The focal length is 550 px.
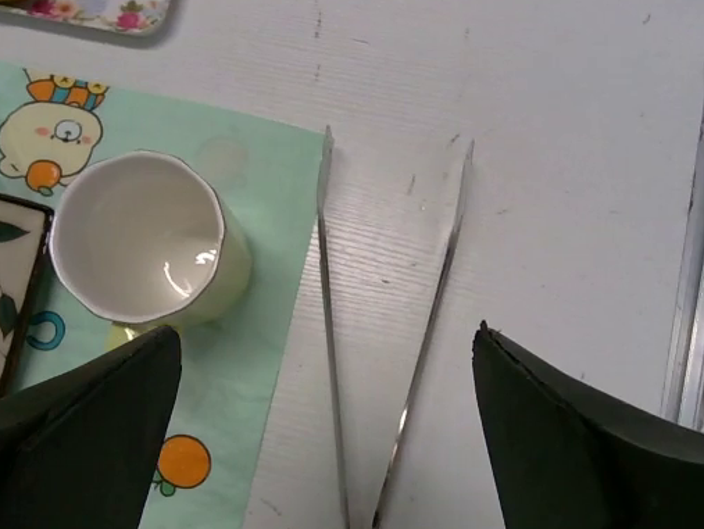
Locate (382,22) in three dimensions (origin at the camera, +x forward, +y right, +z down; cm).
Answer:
(39.4, 2.2, -17.3)

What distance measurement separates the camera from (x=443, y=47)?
390 mm

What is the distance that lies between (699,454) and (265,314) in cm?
31.0

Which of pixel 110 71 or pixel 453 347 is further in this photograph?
pixel 110 71

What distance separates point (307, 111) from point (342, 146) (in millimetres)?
35

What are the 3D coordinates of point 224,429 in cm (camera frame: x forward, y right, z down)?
(34.7, -8.2, 10.7)

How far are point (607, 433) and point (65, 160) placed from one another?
0.395 meters

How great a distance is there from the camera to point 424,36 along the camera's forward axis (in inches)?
15.42

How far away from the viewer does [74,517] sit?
0.302ft

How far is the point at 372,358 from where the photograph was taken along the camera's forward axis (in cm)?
35.3

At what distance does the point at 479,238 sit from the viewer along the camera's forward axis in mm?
367

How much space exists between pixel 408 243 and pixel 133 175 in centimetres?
17.8

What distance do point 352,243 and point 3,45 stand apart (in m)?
0.292

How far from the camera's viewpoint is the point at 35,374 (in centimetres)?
35.4

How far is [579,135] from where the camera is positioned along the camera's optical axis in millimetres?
379

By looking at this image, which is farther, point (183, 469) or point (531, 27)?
point (531, 27)

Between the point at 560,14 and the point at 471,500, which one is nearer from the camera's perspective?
the point at 471,500

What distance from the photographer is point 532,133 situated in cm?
37.9

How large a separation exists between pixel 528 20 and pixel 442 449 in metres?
0.306

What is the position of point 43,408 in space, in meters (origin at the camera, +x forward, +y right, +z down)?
(0.087, -0.050, 0.024)

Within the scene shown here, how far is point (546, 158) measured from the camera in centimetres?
37.6
